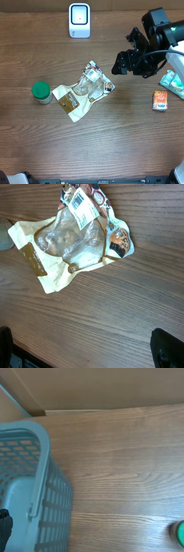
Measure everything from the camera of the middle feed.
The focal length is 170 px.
would 80 millimeters of forward travel leave the gripper short of the barcode label at (82, 204)
1. Yes
2. No
Answer: 1. Yes
how much to nudge the hand left or right for the barcode label at (82, 204)
A rough figure will do.
Answer: left 5 millimeters
